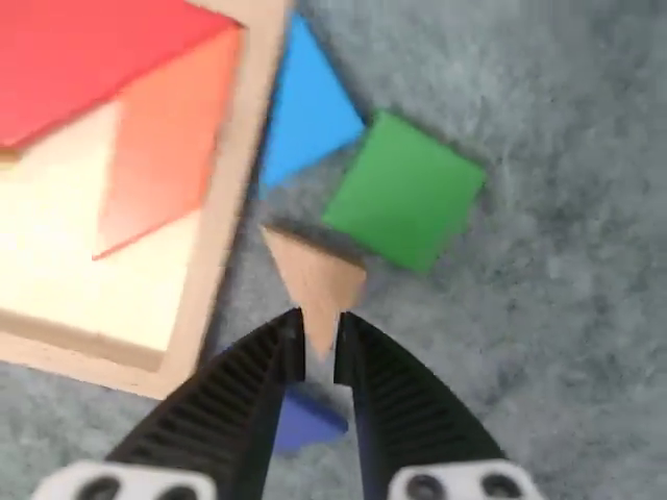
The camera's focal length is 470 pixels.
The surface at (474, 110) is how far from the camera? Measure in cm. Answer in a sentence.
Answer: From where the picture was taken, the surface at (474, 110) is about 13.7cm away.
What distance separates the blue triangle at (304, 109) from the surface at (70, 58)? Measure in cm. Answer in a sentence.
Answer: As the crow flies, the blue triangle at (304, 109) to the surface at (70, 58) is 5.9cm.
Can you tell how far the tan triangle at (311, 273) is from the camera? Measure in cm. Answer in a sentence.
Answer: Looking through the camera, the tan triangle at (311, 273) is about 13.8cm away.
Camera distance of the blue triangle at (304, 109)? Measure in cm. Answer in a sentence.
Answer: Along the camera's viewing axis, the blue triangle at (304, 109) is 12.6cm out.
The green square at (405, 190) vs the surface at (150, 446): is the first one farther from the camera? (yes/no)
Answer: yes
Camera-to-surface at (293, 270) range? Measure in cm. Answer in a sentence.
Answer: Relative to the camera, the surface at (293, 270) sits at a depth of 13.8cm.
